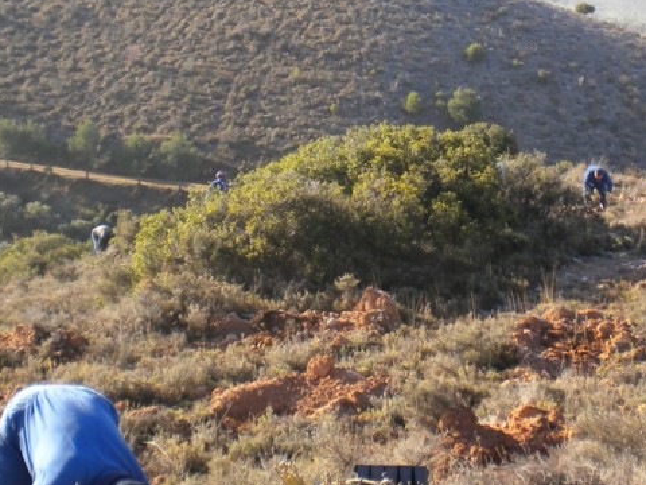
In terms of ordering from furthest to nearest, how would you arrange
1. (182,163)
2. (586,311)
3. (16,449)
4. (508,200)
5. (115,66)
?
(115,66) → (182,163) → (508,200) → (586,311) → (16,449)

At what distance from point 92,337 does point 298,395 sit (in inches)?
91.3

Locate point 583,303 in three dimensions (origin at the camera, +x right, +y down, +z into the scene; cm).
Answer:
(234, 55, 863)

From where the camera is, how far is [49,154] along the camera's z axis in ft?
90.7

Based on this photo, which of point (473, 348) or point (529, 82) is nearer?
point (473, 348)

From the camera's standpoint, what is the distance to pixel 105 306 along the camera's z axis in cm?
927

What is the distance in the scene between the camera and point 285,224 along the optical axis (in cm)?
977

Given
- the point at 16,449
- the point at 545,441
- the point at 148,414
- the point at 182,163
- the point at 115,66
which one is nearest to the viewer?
the point at 16,449

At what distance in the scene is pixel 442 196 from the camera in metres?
10.1

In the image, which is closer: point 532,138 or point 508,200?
point 508,200

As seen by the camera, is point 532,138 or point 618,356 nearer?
point 618,356

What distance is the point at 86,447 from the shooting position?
3714mm

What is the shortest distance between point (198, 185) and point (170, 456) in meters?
19.4

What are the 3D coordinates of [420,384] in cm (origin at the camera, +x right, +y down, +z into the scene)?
(66, 93, 652)

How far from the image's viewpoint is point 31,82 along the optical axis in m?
30.6

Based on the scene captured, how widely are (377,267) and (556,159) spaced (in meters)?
16.9

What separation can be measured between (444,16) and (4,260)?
2261cm

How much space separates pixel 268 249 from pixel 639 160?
19.0 metres

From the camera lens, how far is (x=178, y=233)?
10116 mm

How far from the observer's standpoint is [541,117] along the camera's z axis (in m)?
28.2

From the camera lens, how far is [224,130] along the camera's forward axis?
91.1 feet

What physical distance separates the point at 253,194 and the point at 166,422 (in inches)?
154

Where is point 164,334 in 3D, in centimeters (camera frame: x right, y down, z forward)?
(-130, 75, 836)
